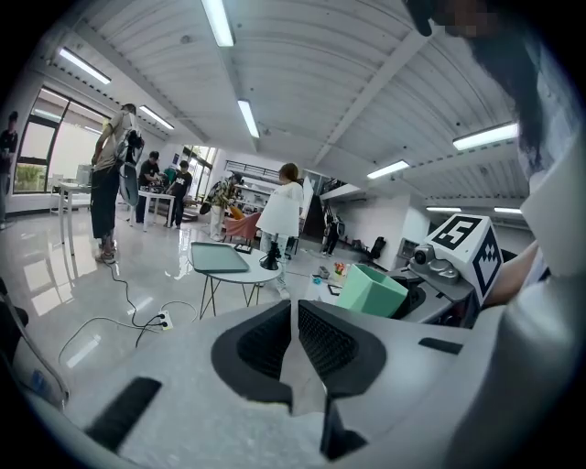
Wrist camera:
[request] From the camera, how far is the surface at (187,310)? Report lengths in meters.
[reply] 0.91
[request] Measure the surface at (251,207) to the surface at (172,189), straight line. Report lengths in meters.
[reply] 2.14
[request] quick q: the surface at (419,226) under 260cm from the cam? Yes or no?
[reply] No.
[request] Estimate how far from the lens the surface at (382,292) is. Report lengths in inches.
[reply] 4
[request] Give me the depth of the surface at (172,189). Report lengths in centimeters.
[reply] 255
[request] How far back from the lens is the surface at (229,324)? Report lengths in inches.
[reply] 3
